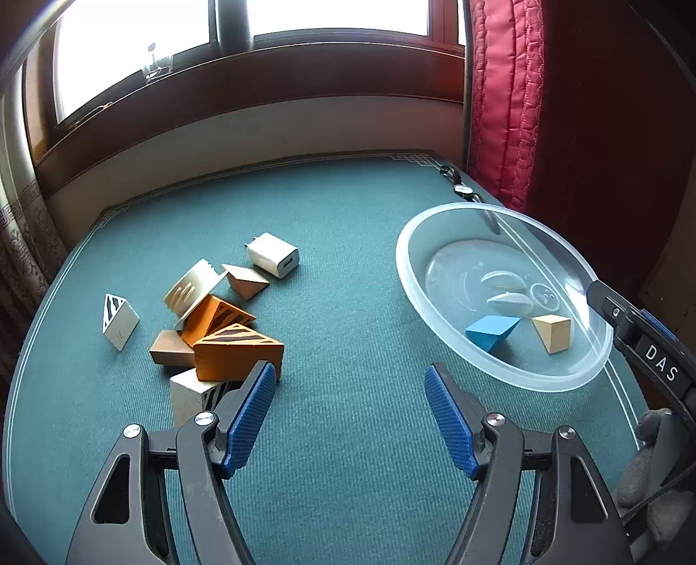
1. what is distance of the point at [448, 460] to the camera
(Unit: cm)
approx. 13.4cm
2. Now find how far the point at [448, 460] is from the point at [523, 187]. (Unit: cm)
approx. 37.2cm
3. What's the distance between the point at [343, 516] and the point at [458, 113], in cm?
approx. 65.7cm
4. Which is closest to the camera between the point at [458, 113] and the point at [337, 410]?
the point at [337, 410]
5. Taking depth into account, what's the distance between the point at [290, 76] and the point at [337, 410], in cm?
approx. 50.1cm
